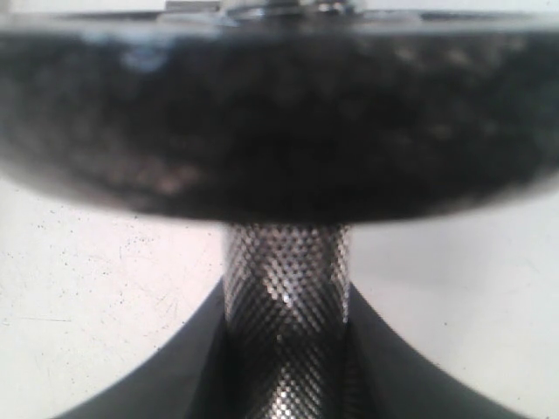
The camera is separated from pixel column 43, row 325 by 190 mm.
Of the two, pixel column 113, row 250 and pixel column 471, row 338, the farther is pixel column 113, row 250.
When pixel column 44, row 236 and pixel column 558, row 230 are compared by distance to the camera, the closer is pixel column 558, row 230.
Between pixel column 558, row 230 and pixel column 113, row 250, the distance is 165 mm.
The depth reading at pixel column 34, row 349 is 191 mm.
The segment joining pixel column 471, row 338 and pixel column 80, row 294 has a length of 154 mm.
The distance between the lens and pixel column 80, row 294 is 184 mm.
